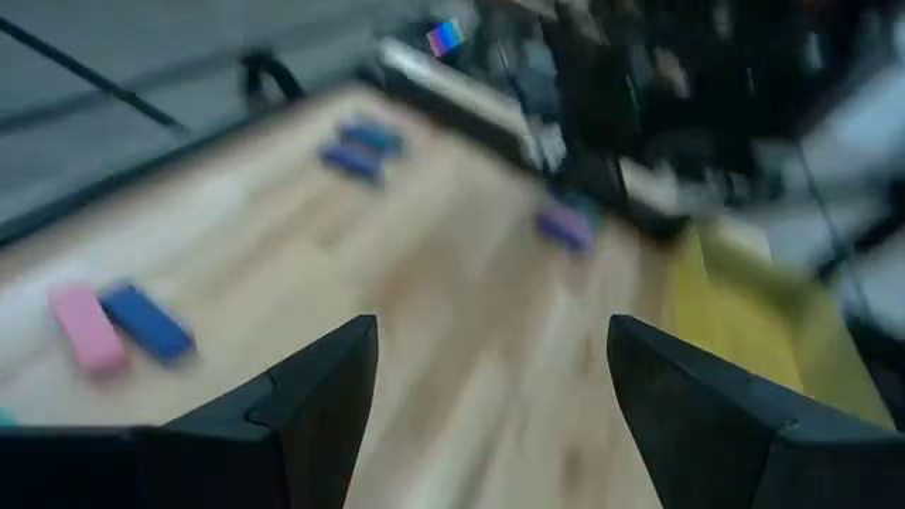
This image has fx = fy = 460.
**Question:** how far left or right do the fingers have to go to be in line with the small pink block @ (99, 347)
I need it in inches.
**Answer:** left by 10.0 in

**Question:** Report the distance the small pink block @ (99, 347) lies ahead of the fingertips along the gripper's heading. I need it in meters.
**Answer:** approx. 0.174 m

